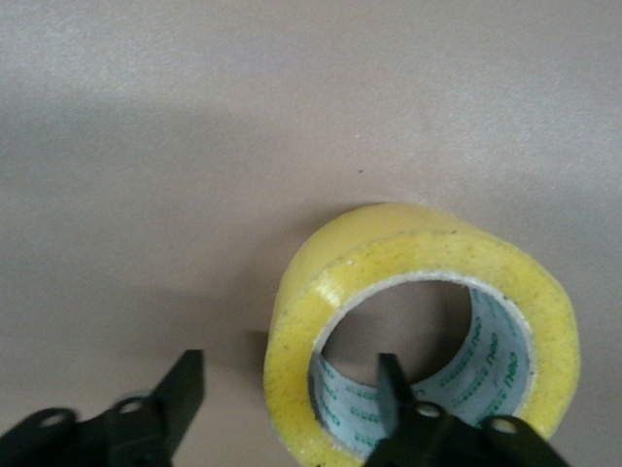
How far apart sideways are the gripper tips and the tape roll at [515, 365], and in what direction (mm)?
84 millimeters right

